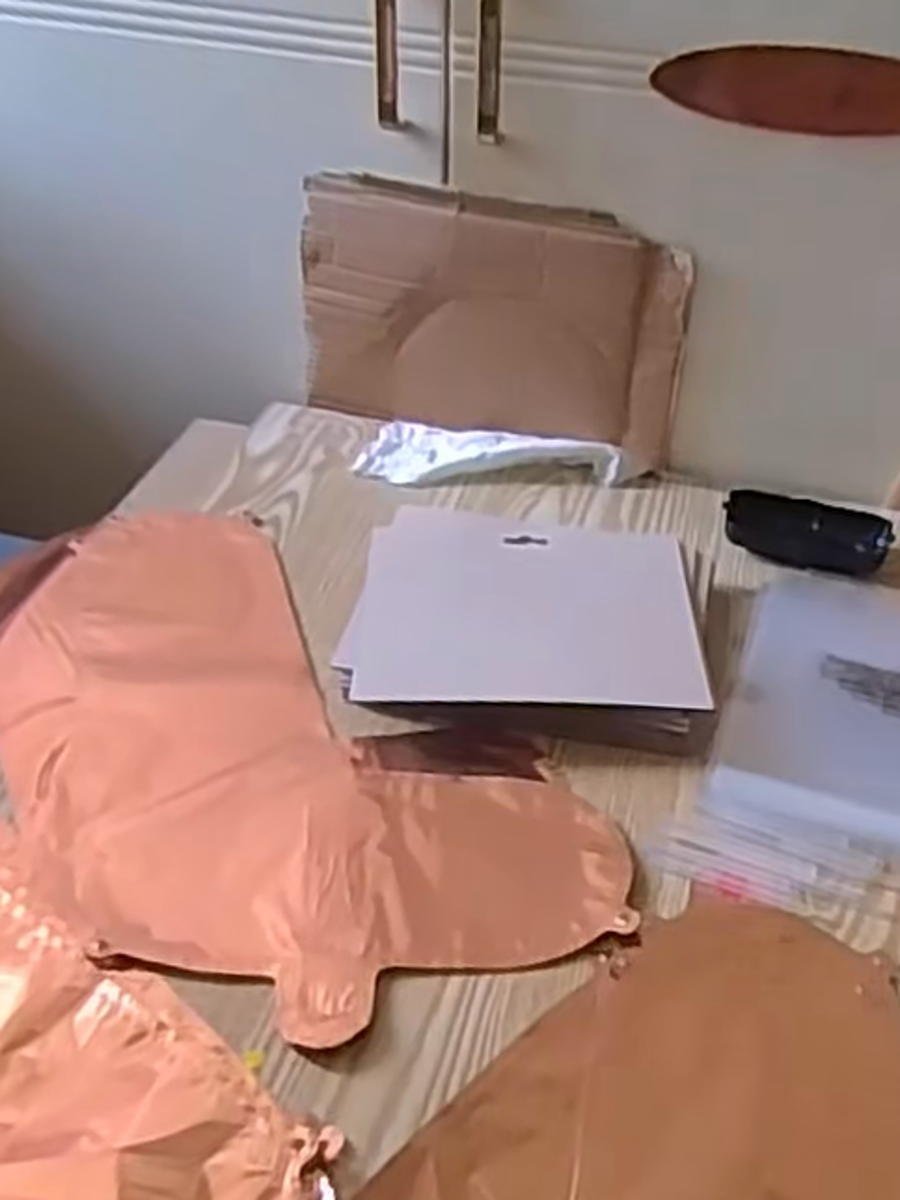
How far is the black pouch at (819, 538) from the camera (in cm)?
80.6
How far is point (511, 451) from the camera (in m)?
0.854
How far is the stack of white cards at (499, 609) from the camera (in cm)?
71.6
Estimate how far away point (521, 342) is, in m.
0.852
